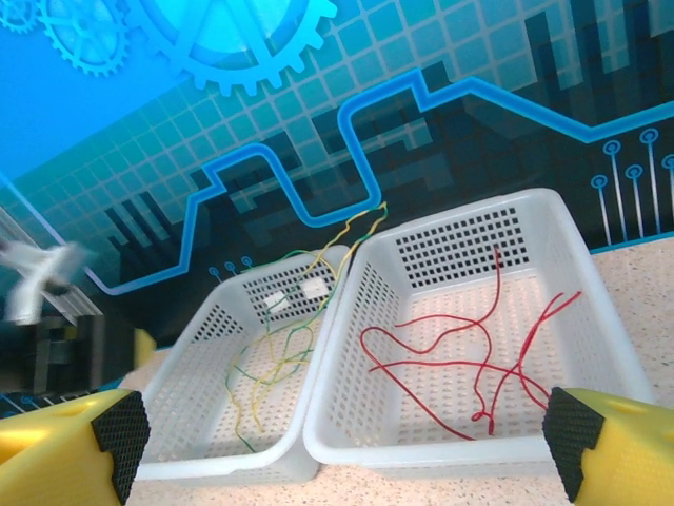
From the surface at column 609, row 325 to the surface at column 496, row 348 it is 165 mm.
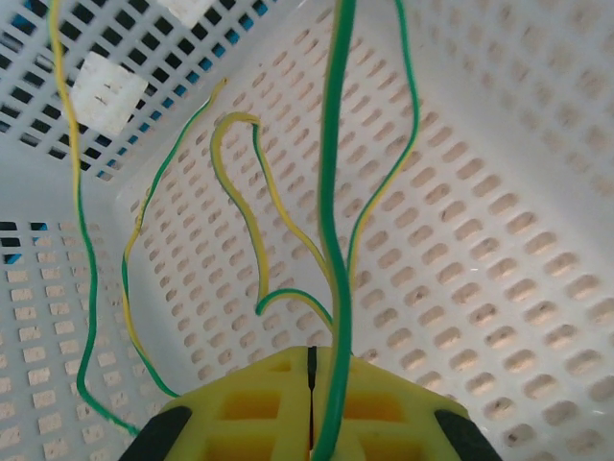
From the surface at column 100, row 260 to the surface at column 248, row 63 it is 140 mm.
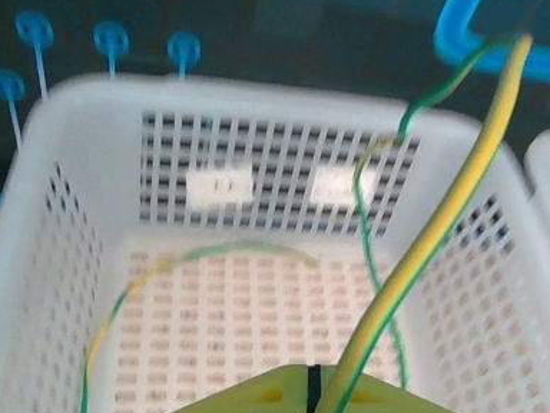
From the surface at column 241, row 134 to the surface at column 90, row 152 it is 81 mm.
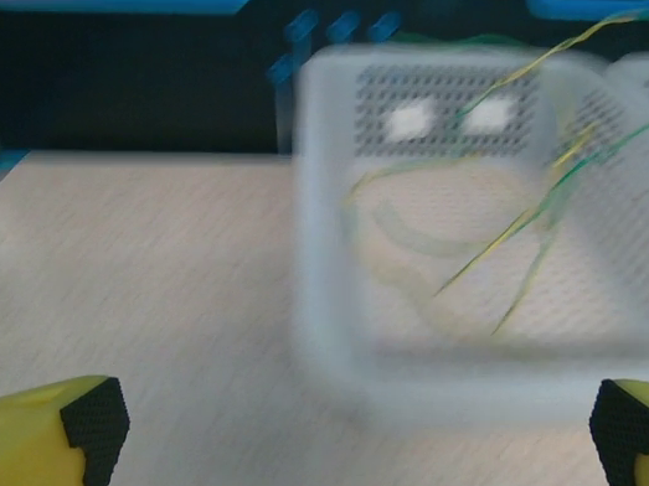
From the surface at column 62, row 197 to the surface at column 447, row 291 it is 342 mm.
